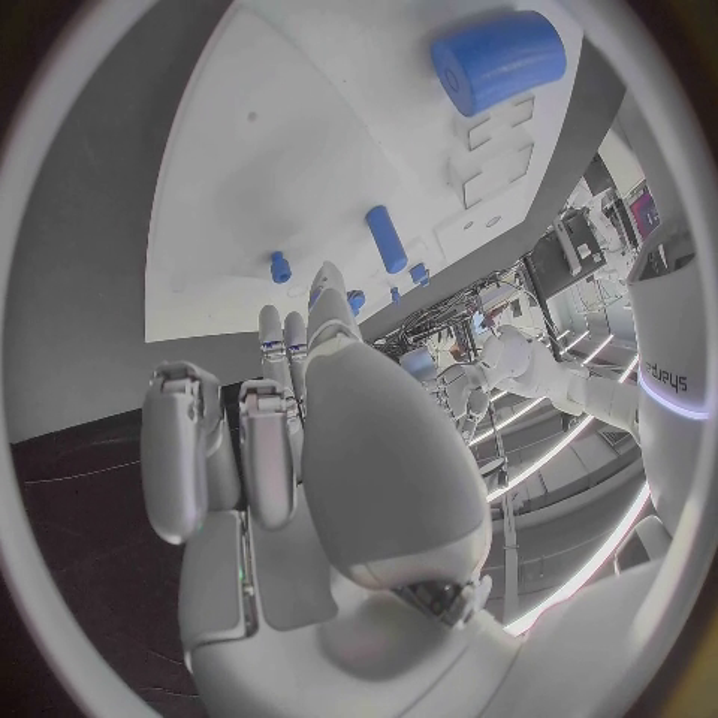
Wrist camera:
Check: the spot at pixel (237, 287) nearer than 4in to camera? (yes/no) No.
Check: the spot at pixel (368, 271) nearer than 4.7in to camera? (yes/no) No.
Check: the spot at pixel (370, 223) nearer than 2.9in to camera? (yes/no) No.
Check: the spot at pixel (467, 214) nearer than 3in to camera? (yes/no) No.
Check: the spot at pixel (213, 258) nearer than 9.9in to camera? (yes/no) Yes.
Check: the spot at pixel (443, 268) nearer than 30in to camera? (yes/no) Yes.
